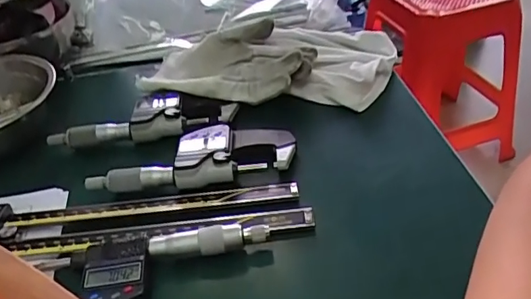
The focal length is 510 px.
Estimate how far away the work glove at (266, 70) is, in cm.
44.7
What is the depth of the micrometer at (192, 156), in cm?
38.8
